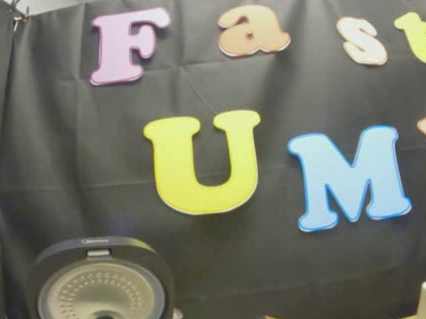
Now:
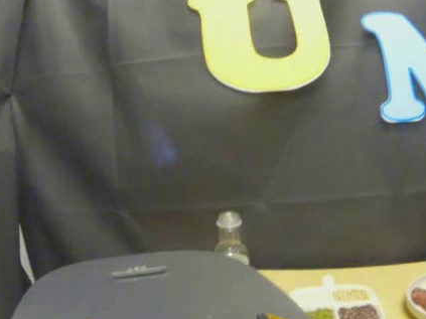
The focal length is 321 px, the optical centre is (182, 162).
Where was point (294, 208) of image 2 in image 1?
[228, 300]
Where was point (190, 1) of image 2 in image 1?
[145, 131]
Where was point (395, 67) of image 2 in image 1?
[313, 186]
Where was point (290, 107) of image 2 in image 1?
[226, 221]
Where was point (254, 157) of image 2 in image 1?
[195, 262]
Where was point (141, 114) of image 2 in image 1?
[105, 227]
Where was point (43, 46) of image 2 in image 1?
[21, 159]
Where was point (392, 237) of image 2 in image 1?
[312, 317]
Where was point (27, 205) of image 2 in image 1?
[10, 293]
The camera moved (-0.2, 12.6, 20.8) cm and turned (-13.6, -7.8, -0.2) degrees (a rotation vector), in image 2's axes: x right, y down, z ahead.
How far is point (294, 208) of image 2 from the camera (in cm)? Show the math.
In image 1: (228, 300)
Lens distortion: too large to triangulate
Depth: about 70.2 cm
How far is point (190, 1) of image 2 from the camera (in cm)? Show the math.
In image 1: (145, 131)
Lens distortion: too large to triangulate
Depth: about 72.9 cm
